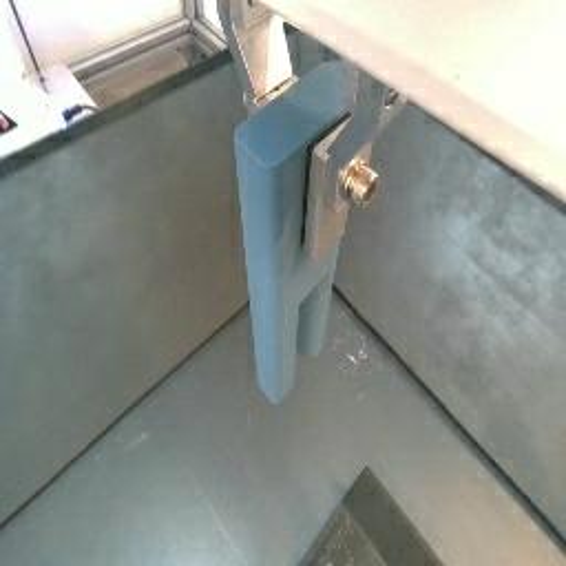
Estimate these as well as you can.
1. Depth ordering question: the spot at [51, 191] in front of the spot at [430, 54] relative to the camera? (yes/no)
No.
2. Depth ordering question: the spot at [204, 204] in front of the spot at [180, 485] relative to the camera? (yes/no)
No.
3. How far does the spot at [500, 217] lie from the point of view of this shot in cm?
38.3 cm.
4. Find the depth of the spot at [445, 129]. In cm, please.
41.4 cm.
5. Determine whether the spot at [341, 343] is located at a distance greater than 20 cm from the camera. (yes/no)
Yes.
